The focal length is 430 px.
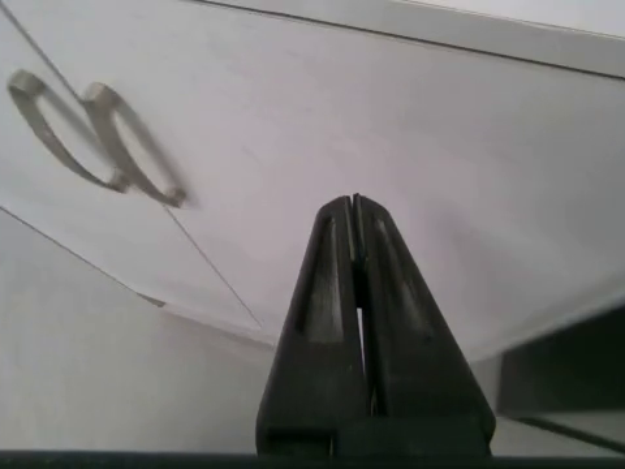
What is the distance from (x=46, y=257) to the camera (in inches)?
39.62

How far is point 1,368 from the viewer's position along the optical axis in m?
0.902

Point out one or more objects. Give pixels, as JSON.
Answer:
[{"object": "smooth white cabinet door", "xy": [430, 143]}]

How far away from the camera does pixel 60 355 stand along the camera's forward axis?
0.903 m

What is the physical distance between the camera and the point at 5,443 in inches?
33.44

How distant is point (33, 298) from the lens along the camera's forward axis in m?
0.964

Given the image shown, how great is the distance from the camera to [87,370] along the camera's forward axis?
883mm

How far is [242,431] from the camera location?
81.0 cm
